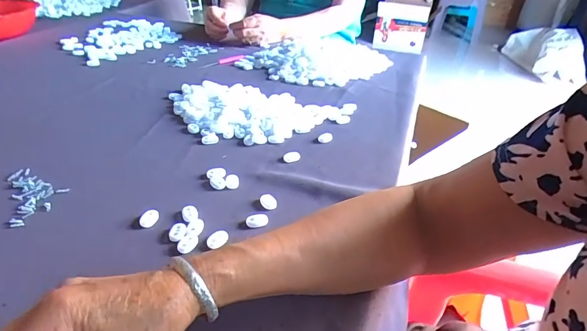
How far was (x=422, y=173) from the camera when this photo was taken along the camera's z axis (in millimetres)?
2730

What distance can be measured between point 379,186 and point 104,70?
592 mm

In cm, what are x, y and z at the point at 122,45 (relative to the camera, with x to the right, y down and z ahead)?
(-38.3, -26.9, 86.2)

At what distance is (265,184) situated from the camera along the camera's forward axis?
0.46 m

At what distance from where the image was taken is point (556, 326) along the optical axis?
8.90 inches

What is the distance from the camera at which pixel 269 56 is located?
2.680 ft

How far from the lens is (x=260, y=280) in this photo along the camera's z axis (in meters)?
0.29

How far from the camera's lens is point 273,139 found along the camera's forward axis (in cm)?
55.1

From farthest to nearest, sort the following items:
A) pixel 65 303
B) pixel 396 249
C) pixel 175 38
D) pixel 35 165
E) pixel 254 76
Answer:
pixel 175 38 > pixel 254 76 > pixel 35 165 > pixel 396 249 > pixel 65 303

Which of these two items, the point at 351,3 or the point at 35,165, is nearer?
the point at 35,165

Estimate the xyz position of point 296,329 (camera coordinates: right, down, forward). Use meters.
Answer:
(0.002, 0.131, 0.308)

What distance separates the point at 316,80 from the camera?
0.75 metres

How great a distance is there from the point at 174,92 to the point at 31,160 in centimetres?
25.3

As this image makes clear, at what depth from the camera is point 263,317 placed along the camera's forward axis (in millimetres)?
316

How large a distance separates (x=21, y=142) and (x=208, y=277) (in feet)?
1.29

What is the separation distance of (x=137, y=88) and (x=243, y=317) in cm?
51.1

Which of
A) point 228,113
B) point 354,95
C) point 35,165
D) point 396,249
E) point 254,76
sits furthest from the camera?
point 254,76

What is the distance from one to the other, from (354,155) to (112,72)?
1.687 ft

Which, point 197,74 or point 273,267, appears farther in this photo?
point 197,74

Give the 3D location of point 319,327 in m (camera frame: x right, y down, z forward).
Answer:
(0.021, 0.131, 0.310)

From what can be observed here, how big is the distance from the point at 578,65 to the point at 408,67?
2.02 meters

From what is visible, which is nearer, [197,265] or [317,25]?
[197,265]

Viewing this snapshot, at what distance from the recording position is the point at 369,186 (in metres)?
0.48
